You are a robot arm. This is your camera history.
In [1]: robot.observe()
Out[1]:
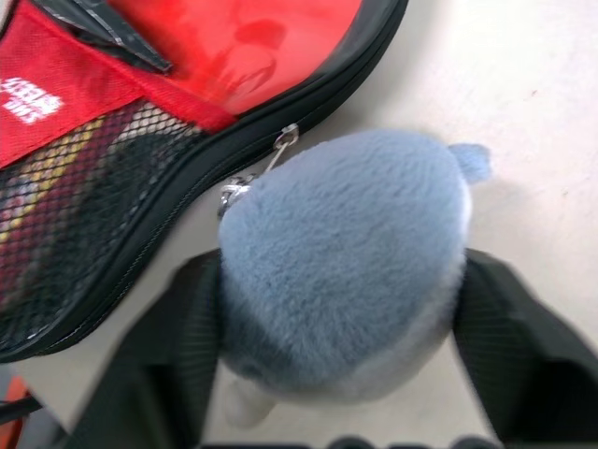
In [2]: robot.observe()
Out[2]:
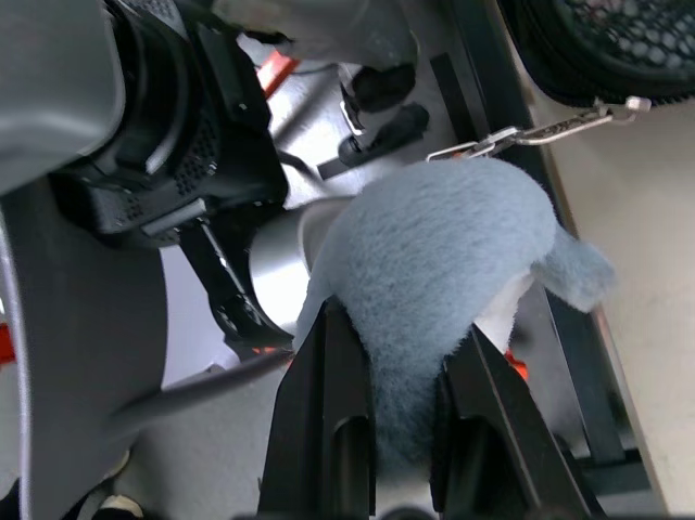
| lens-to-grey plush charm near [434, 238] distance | 7.4 cm. |
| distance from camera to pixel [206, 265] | 26.7 cm. |
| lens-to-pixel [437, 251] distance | 7.3 cm. |
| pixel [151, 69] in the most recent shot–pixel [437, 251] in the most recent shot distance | 18.2 cm. |
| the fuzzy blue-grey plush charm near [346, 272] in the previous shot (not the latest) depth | 7.5 cm. |
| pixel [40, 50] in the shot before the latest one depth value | 14.7 cm. |
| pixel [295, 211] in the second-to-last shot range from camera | 8.0 cm. |
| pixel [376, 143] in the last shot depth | 97.2 cm. |
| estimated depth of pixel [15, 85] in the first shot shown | 14.4 cm. |
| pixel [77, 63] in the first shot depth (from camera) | 14.5 cm. |
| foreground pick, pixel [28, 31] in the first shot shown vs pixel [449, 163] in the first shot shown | Pixel [449, 163] in the first shot shown. |
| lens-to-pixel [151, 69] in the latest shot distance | 19.5 cm. |
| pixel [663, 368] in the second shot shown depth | 15.3 cm. |
